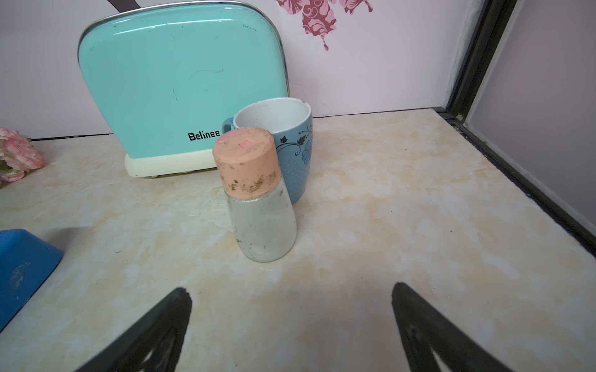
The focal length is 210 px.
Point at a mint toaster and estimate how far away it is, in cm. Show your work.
Position in the image: (177, 64)
Opposite edges: (95, 101), (286, 70)
Apparent size = √((286 - 95)² + (101 - 70)²) = 193 px
Actual size ≈ 24.7 cm
Depth = focal length × actual size / apparent size = 210 × 24.7 / 193 = 26.9 cm
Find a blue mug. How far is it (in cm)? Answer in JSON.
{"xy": [282, 115], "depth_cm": 25.0}
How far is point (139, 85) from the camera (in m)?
0.257
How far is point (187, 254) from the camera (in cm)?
23.0
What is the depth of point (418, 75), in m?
0.431
